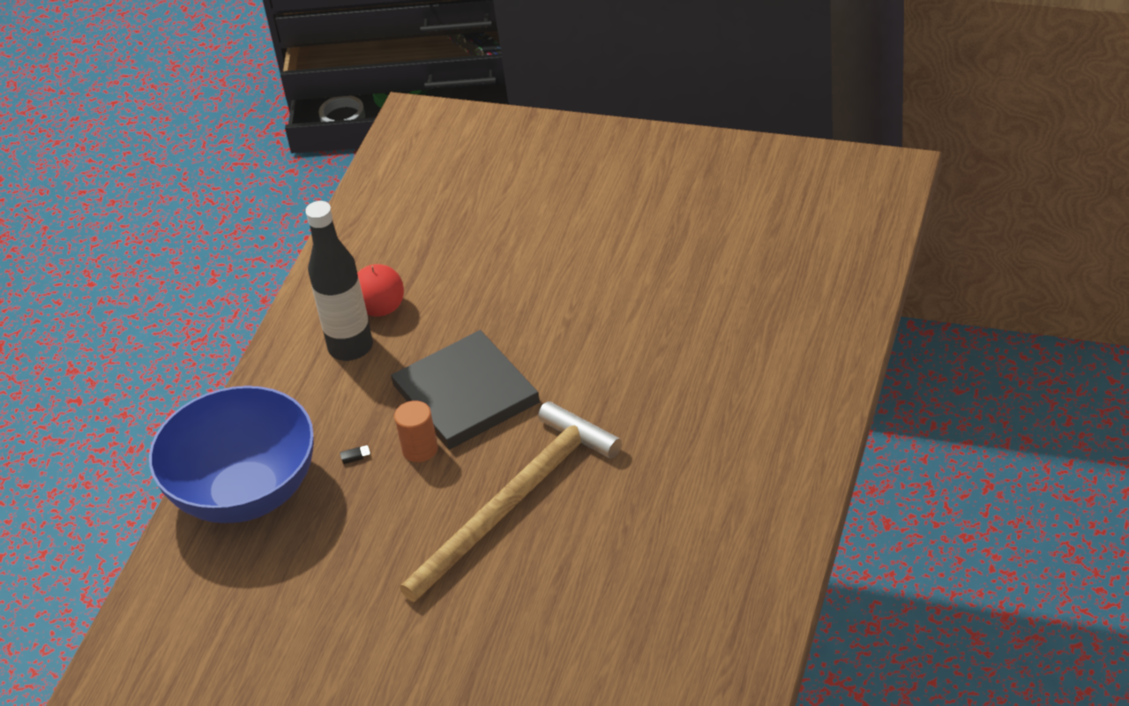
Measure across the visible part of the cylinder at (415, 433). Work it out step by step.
Actual size: about 7.5 cm
Opposite edges: (409, 401), (422, 461)
Size in the image = sqrt((422 - 409)^2 + (461 - 401)^2) = 61 px
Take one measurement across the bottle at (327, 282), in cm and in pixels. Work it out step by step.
Actual size: about 5.9 cm
Opposite edges: (311, 286), (358, 275)
Size in the image = sqrt((358 - 311)^2 + (286 - 275)^2) = 48 px
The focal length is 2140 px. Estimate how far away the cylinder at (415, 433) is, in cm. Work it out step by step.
Distance = focal length * actual size / size in the image = 2140 * 7.5 / 61 = 263.1 cm
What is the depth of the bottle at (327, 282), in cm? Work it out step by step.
Distance = focal length * actual size / size in the image = 2140 * 5.9 / 48 = 263.0 cm
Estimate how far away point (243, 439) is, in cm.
264.2
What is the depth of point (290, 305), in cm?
283.5
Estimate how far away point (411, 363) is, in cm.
273.3
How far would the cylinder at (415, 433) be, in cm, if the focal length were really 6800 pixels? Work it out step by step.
Distance = focal length * actual size / size in the image = 6800 * 7.5 / 61 = 836.1 cm
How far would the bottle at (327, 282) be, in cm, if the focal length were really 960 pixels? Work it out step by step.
Distance = focal length * actual size / size in the image = 960 * 5.9 / 48 = 118.0 cm
